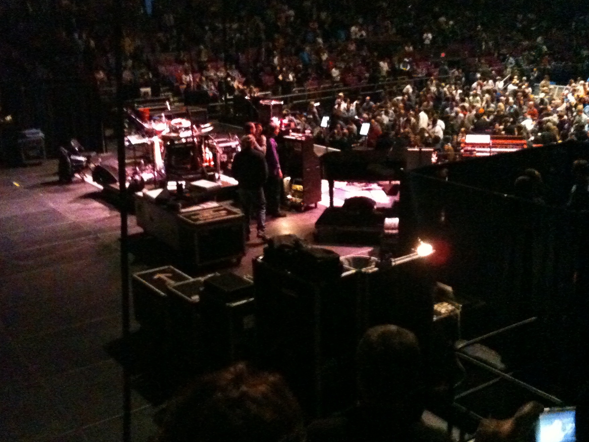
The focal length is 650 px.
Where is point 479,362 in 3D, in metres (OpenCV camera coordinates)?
(0.97, 0.74, 3.40)

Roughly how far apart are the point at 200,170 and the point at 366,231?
2935mm

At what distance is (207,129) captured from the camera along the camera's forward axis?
10550 millimetres

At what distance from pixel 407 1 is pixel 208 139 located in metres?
22.7

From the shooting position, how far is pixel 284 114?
43.1ft

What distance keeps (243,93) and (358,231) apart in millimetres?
8156

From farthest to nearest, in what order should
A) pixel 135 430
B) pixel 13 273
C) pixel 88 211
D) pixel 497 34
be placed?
pixel 497 34 > pixel 88 211 > pixel 13 273 > pixel 135 430

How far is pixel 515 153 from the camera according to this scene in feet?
18.8

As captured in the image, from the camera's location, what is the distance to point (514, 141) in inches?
420

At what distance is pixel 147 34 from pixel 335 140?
9.04 m

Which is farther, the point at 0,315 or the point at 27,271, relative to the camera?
the point at 27,271

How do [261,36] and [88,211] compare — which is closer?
[88,211]

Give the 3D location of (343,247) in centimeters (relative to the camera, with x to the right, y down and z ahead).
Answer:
(62, 33, 817)

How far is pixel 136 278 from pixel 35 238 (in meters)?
3.60

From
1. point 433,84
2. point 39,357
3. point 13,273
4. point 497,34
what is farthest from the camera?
point 497,34

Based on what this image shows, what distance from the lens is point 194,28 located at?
20.2m

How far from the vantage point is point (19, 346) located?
557 cm

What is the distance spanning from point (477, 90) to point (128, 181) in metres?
11.9

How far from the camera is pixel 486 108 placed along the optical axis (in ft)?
50.5

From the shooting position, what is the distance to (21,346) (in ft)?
18.3

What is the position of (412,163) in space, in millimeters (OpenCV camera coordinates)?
(1762, -855, 9760)

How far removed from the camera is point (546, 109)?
587 inches

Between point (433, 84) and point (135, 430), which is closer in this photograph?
point (135, 430)
